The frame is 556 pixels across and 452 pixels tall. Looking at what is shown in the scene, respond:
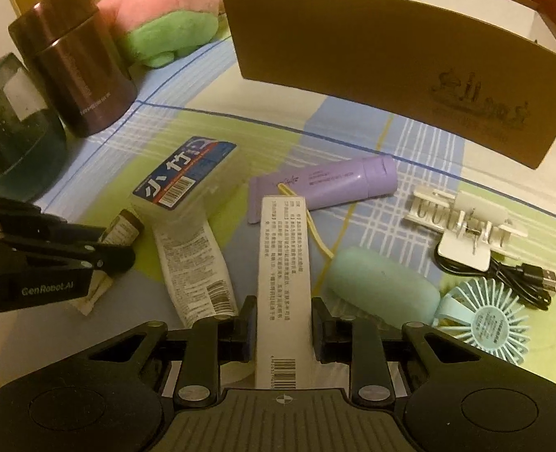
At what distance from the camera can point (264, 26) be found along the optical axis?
10.17 inches

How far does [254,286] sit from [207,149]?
111 millimetres

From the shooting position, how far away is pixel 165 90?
0.35 m

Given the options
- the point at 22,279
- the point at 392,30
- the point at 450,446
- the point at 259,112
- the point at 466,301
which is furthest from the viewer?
the point at 259,112

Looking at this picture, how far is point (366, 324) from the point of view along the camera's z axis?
9.0cm

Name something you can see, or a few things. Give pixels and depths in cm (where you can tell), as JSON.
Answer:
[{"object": "mint case", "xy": [383, 288], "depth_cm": 15.9}, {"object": "purple tube", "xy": [338, 183], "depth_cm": 21.2}, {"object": "black USB cable", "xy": [523, 275]}, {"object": "mint fan", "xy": [490, 329], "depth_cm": 12.7}, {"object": "long white carton", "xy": [283, 271], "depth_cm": 13.9}, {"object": "white clip", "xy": [465, 222], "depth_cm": 16.0}]

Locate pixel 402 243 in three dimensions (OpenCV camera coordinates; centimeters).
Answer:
(8.6, 1.2, 20.1)

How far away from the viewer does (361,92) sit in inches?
10.76

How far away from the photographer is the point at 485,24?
149 mm

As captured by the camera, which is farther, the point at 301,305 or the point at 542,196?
the point at 542,196

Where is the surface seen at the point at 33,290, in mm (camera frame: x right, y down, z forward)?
(-111, 28, 105)

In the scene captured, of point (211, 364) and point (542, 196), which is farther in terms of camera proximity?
point (542, 196)

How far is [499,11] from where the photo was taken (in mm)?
264

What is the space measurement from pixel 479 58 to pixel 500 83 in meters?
0.03

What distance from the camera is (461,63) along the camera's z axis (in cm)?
18.7

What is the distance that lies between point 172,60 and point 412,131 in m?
0.36

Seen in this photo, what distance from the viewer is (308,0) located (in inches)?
8.34

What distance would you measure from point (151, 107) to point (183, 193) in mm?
208
